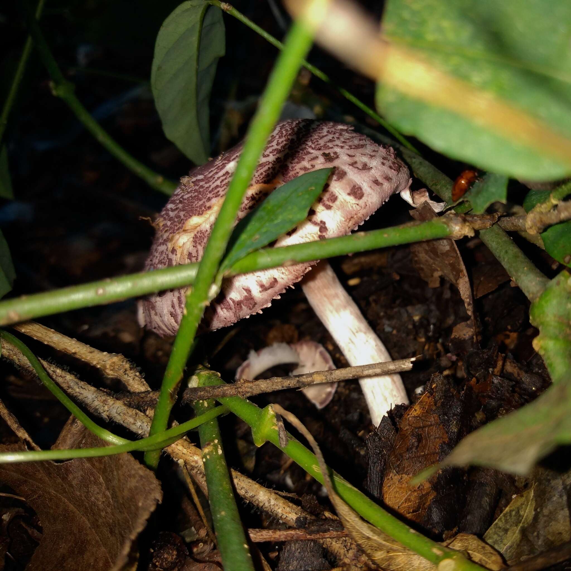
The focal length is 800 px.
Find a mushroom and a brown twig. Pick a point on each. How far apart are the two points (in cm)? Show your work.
Mushroom: pixel (324, 220), depth ≈ 22.6 cm
Brown twig: pixel (296, 381), depth ≈ 21.8 cm
Difference across the image ≈ 4.5 cm
Depth difference = 22.6 - 21.8 = 0.8 cm
Total distance = √(difference across the image² + depth difference²) = √(4.5² + 0.8²) = 4.6 cm
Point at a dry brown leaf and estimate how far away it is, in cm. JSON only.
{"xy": [423, 453], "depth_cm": 23.6}
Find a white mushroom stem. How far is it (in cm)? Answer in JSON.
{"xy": [353, 338], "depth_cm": 27.6}
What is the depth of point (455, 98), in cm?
16.1
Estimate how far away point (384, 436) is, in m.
0.245
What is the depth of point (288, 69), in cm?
15.6
